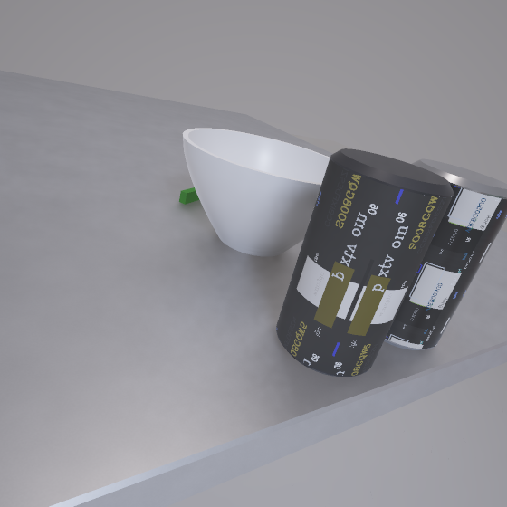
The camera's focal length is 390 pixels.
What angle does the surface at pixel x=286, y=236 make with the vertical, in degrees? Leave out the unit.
33
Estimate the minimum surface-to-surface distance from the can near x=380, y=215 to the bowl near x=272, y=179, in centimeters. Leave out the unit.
4.0
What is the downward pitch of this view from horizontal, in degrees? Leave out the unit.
25
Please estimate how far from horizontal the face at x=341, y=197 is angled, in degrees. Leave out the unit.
90
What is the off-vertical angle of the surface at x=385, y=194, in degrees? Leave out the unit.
0
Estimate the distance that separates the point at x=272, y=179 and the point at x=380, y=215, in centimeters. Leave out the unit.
10.9
